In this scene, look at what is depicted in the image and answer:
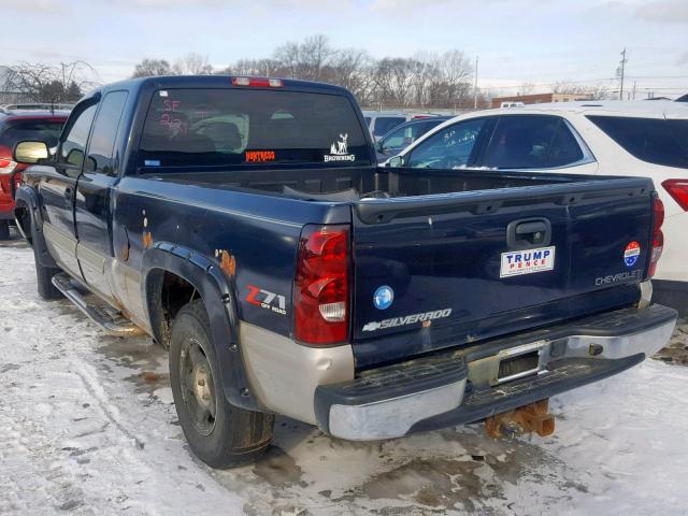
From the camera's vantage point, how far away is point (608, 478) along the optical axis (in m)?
3.22

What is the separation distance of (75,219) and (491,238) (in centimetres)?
326

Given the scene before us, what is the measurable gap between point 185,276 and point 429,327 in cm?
120

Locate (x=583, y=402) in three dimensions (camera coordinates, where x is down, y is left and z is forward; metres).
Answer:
(0.91, -1.50, 4.08)

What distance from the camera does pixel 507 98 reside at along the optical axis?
2244 inches

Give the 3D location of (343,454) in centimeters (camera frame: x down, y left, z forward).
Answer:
(105, 0, 348)

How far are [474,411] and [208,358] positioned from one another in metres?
1.25

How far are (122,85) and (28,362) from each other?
2103 mm

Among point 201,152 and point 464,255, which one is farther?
point 201,152

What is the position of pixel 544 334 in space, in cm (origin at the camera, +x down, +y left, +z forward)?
(35, -91, 297)

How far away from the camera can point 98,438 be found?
3588mm

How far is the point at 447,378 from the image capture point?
252cm

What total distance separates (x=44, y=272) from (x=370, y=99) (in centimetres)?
6060

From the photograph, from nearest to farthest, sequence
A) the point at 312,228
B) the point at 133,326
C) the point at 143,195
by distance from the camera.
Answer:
the point at 312,228 < the point at 143,195 < the point at 133,326

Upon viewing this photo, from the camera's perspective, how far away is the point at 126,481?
3.17 metres

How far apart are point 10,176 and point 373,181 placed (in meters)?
6.23

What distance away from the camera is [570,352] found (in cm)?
304

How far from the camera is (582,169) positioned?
5305mm

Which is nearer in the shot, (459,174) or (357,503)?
(357,503)

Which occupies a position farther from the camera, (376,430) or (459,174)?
(459,174)

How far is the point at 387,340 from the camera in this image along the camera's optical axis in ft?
8.32

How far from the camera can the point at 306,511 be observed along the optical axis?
296cm

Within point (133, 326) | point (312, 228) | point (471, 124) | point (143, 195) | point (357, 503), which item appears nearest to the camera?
point (312, 228)
